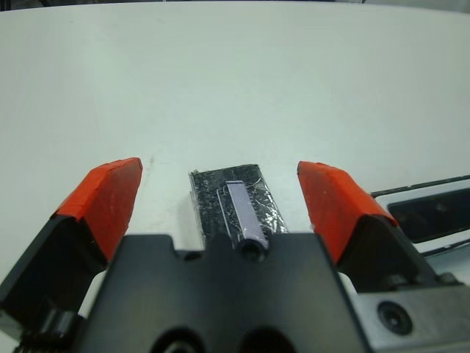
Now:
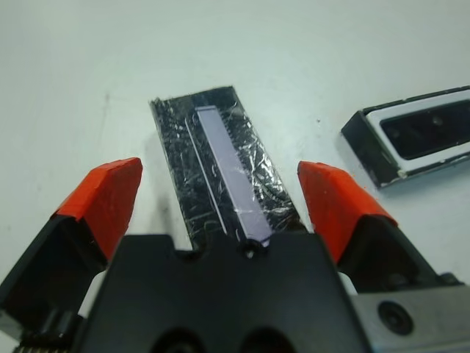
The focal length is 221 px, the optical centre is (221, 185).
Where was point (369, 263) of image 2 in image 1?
on the gripper
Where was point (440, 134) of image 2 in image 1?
[444, 220]
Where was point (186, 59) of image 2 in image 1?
[219, 137]
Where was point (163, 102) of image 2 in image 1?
[200, 174]
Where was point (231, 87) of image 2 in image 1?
[256, 165]
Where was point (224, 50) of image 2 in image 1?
[251, 131]
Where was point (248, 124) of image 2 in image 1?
[270, 199]
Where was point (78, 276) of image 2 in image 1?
on the gripper
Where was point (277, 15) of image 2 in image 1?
[296, 105]
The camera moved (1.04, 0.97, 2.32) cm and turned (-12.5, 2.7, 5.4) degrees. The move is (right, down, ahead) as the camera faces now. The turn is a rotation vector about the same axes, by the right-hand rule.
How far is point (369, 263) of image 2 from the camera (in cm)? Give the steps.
Match in image 1: it moves with the camera, so can't triangulate
Depth by eye ≈ 7.4 cm
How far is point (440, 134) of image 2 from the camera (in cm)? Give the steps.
Match in image 1: (444, 220)
Lens distortion: too large to triangulate
Depth by eye ≈ 15.0 cm
